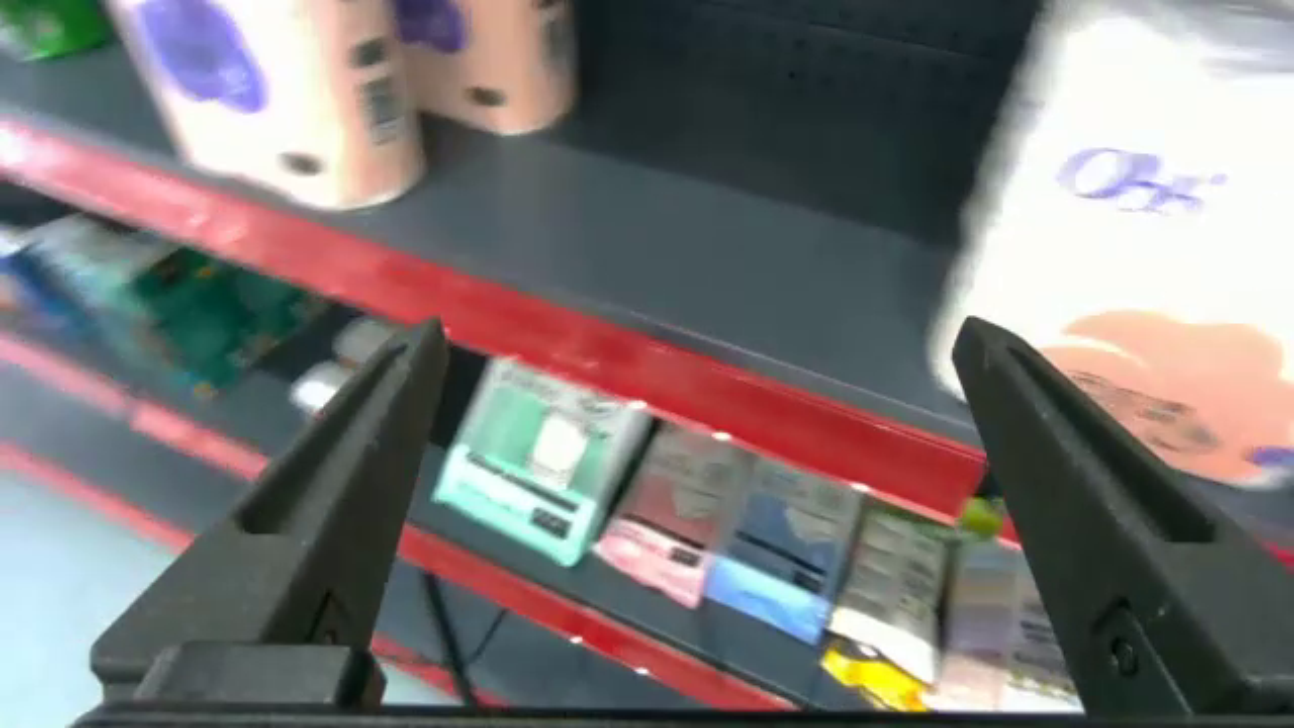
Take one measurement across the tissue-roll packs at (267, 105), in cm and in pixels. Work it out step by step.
Real size ≈ 15.7 cm
Opposite edges: (158, 105), (411, 105)
Apparent size = 411 − 158 = 253 px
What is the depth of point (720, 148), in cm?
45.5
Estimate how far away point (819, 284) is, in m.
0.36
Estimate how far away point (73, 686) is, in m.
1.06
